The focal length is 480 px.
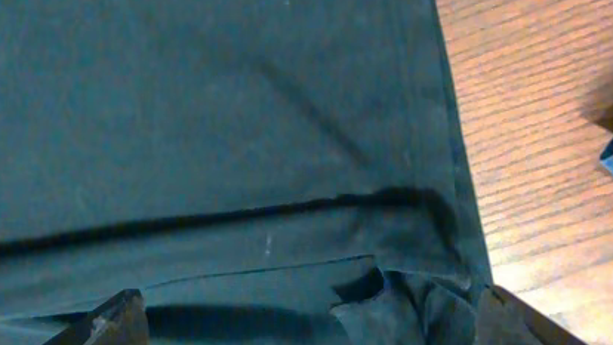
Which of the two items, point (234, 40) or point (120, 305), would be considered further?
point (234, 40)

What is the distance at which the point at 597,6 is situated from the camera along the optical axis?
0.674 feet

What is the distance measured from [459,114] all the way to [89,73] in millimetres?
183

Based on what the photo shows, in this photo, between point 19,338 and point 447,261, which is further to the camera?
point 19,338

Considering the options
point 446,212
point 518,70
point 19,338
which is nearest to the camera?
point 518,70

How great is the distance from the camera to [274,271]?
0.258m

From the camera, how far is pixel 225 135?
0.790 feet

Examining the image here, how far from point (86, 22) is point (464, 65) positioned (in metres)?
0.183

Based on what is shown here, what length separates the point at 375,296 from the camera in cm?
25.6

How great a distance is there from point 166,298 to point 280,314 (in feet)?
0.211

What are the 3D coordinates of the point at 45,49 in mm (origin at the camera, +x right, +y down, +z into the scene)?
(-132, -62, 238)

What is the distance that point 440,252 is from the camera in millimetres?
245

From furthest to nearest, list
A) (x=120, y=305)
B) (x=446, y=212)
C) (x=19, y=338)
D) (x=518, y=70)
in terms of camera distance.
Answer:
(x=19, y=338) → (x=446, y=212) → (x=518, y=70) → (x=120, y=305)

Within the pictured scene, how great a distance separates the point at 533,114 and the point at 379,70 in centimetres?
7.4

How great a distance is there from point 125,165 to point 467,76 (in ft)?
0.579

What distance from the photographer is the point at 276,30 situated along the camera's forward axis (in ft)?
0.735

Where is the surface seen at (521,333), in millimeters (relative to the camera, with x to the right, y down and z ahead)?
(34, 25, 76)

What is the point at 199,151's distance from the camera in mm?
245

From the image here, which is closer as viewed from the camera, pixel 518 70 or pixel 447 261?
pixel 518 70

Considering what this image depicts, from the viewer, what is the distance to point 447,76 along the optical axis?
0.221 m

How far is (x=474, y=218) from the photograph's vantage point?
0.238 meters

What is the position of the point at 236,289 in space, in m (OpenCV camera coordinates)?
(-0.038, 0.063, 0.263)

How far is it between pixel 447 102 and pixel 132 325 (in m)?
0.177
